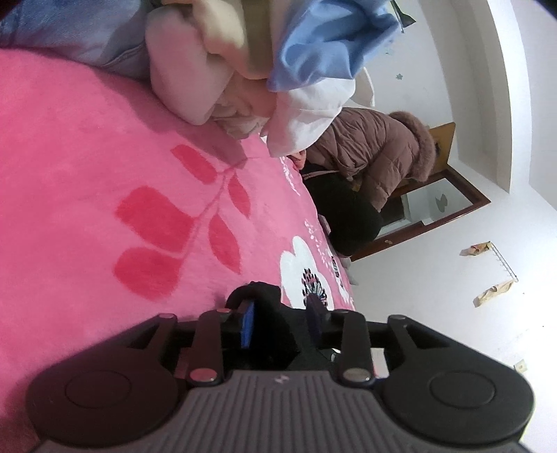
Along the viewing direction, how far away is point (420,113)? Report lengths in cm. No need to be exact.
209 cm.
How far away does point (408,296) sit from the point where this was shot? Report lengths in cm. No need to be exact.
170 cm.
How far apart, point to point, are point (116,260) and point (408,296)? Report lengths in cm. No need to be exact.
194 cm.
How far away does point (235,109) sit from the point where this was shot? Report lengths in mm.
277 mm.
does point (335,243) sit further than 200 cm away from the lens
Nope.
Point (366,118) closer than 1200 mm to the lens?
Yep.
